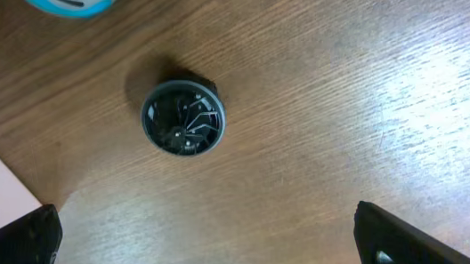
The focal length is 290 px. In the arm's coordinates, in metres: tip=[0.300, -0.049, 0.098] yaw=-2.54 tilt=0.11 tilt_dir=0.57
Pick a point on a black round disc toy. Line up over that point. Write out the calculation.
Black round disc toy: pixel (182, 114)
Where the gripper would land: (216, 113)
Error right in the image ≈ -0.019 m
Error up in the image ≈ 0.000 m
Image right, in the arm's axes = (cos(yaw), sin(yaw)) = (cos(-2.54), sin(-2.54)) = (-0.824, -0.566)
Image up, in the arm's axes = (-sin(yaw), cos(yaw)) = (0.566, -0.824)
Move = error right × image right + error up × image up = -0.019 × (-0.824, -0.566) + 0.000 × (0.566, -0.824) = (0.016, 0.011) m
New position = tip + move = (0.300, -0.049) + (0.016, 0.011) = (0.316, -0.038) m
Distance to move = √(0.016² + 0.011²) = 0.019 m
Lined up to begin with (within 0.02 m)? 0.019 < 0.02, so yes
